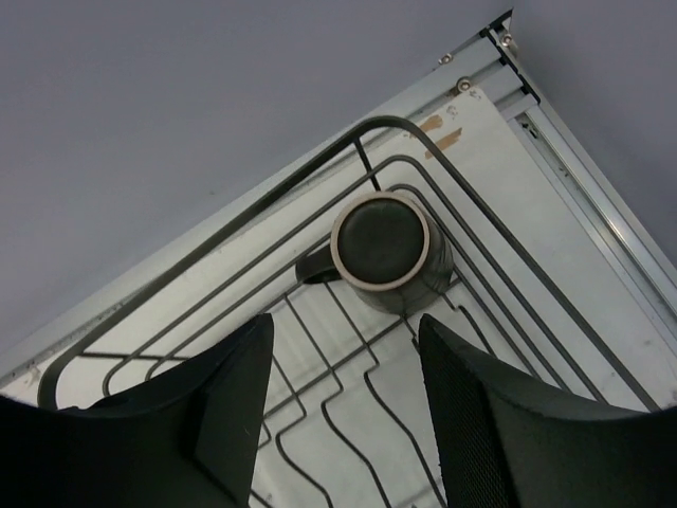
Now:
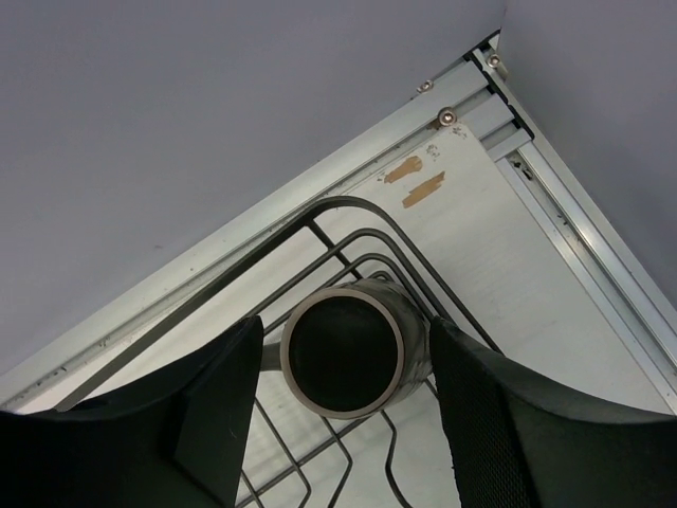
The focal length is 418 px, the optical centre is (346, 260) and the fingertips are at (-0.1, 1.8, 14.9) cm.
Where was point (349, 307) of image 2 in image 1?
[387, 204]
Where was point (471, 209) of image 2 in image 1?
[484, 158]
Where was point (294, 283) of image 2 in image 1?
[333, 203]
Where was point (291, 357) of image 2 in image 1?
[339, 244]
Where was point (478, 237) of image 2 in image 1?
[491, 182]
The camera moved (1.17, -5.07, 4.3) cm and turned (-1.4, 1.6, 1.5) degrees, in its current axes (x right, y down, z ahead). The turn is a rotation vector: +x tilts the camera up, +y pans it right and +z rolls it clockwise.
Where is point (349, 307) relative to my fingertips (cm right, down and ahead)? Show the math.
In image 1: (387, 204)
Lens distortion: small
Corrected for the turn = (387, 204) rotated by (1.4, -1.6, -1.5) degrees = (374, 193)
Shift in y = 193 - 307 = -114 px
Pixels from centre = 193 - 260 = -67 px
Depth = (focal length * move down - pixels from centre * move ahead) / shift = (418 * (-5.07) - (-67) * 4.3) / (-114) = (-2119.26 - (-288.1)) / (-114) = -1831.16 / (-114) = 16.1 cm
Right of the camera = (x - centre x) * depth / focal length = (349 - 346) * 16.1 / 418 = 0.1 cm
Down from the camera = (y - centre y) * depth / focal length = (307 - 260) * 16.1 / 418 = 1.8 cm
From the fingertips = (right, down, depth) - fingertips = (0.1, 1.8, 16.1) - (-0.1, 1.8, 14.9) = (0.2, 0.0, 1.2) cm
Is that point where the fingertips would close? maybe
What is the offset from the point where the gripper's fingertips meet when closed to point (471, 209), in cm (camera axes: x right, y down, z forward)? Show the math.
In image 1: (484, 158)
Lens distortion: small
Corrected for the turn = (484, 158) rotated by (1.4, -1.6, -1.5) degrees = (469, 145)
Shift in y = 145 - 209 = -64 px
Pixels from centre = 145 - 260 = -115 px
Depth = (focal length * move down - pixels from centre * move ahead) / shift = (418 * (-5.07) - (-115) * 4.3) / (-64) = (-2119.26 - (-494.5)) / (-64) = -1624.76 / (-64) = 25.4 cm
Right of the camera = (x - centre x) * depth / focal length = (471 - 346) * 25.4 / 418 = 7.6 cm
Down from the camera = (y - centre y) * depth / focal length = (209 - 260) * 25.4 / 418 = -3.1 cm
From the fingertips = (right, down, depth) - fingertips = (7.6, -3.1, 25.4) - (-0.1, 1.8, 14.9) = (7.7, -4.9, 10.5) cm
Is that point where the fingertips would close? no
